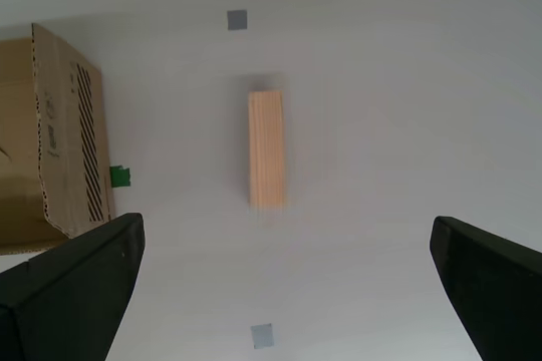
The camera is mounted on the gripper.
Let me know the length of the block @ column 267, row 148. around 12.5 cm
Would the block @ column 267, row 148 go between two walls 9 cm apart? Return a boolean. true
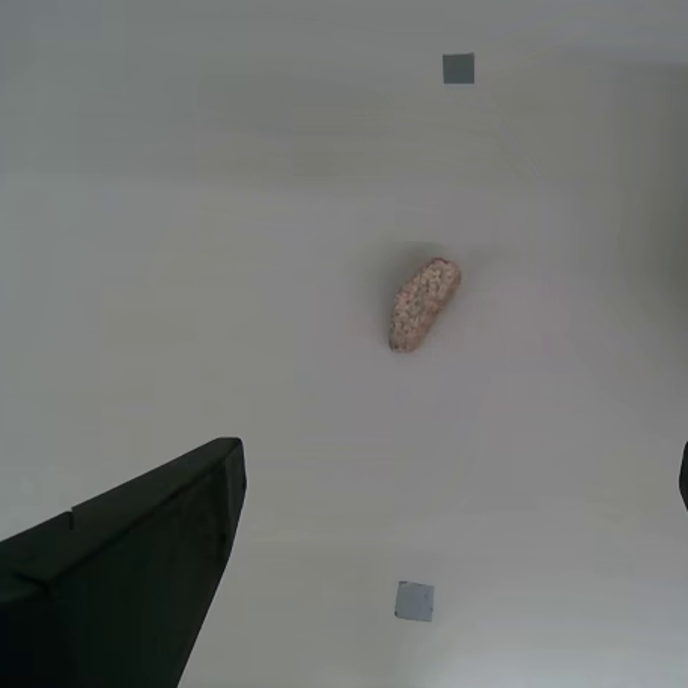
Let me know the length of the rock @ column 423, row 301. around 6.6 cm
